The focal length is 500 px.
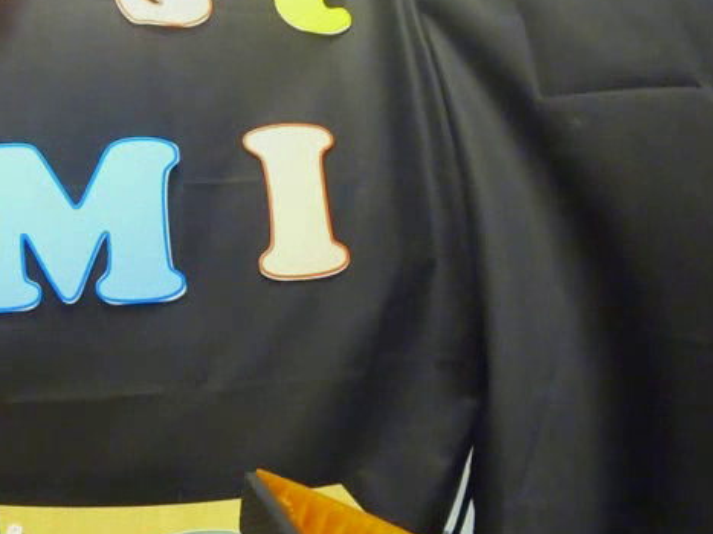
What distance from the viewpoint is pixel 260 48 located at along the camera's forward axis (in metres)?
0.851

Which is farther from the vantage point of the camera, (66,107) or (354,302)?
(354,302)

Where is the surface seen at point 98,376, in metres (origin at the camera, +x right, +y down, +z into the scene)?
(-0.385, 0.196, 0.663)

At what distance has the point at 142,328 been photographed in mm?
704

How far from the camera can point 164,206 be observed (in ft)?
2.388

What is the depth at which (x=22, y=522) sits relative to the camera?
0.488 meters

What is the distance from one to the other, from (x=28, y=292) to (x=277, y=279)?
0.408m

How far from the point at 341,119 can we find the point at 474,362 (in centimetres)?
56.6

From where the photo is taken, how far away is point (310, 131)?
881 mm

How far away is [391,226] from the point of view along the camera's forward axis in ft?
3.124

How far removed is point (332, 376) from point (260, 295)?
209 mm

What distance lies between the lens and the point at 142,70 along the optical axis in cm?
72.1

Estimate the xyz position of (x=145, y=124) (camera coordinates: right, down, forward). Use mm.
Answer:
(-323, -269, 719)

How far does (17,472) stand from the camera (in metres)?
0.585

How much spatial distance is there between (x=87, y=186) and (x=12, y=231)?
5.59 inches

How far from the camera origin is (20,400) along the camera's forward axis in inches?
23.41

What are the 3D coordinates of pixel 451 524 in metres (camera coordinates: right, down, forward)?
(0.287, 0.613, 0.967)

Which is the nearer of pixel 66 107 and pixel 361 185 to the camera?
pixel 66 107

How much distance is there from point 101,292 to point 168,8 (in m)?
0.612

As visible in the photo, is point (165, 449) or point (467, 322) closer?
point (165, 449)

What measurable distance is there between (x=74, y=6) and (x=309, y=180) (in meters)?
0.553
